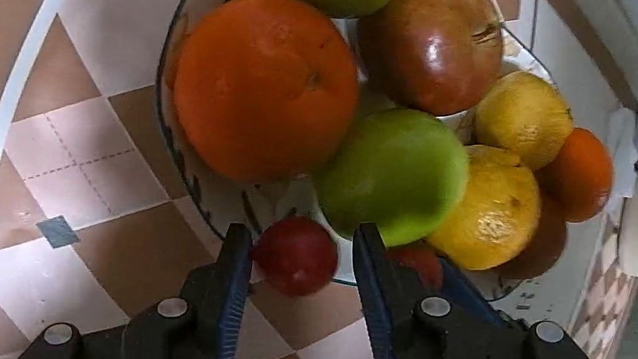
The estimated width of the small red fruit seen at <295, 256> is 2.7 centimetres.
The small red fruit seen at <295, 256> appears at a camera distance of 11.9 centimetres.
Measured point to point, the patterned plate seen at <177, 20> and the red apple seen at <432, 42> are 9.2 centimetres apart.
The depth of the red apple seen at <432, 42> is 13.3 centimetres.
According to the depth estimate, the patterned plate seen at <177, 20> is 12.6 centimetres from the camera.
